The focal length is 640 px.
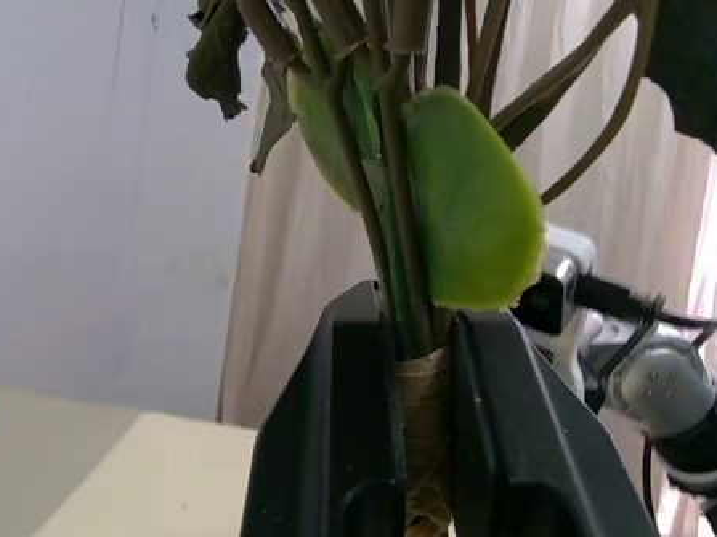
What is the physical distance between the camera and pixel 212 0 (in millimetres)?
98

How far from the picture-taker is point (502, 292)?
0.07m

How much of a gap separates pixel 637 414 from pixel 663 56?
1.069 ft

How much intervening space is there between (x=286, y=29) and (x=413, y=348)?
0.148ft

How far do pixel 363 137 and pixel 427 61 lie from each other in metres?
0.01

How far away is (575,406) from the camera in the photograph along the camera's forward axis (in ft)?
0.23

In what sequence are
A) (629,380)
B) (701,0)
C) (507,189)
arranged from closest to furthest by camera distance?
(507,189), (701,0), (629,380)

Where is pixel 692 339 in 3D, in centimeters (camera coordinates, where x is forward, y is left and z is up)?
(35.8, -18.7, -4.0)

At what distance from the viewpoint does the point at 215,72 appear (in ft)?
0.38

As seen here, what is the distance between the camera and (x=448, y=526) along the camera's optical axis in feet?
0.28

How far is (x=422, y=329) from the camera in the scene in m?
0.08

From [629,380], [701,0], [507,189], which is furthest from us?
[629,380]

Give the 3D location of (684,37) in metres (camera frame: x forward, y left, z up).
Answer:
(0.093, -0.048, 0.034)

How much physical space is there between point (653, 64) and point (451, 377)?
5.7 centimetres

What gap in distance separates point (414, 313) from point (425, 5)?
0.118 ft

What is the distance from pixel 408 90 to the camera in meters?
0.07

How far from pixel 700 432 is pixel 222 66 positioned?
0.38 m

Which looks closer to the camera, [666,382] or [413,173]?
[413,173]

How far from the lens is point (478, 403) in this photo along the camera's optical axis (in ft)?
0.23

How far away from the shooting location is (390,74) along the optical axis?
2.91 inches

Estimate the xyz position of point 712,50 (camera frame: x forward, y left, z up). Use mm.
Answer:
(92, -52, 32)

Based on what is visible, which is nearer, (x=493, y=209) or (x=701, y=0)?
(x=493, y=209)

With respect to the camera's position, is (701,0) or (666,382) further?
(666,382)
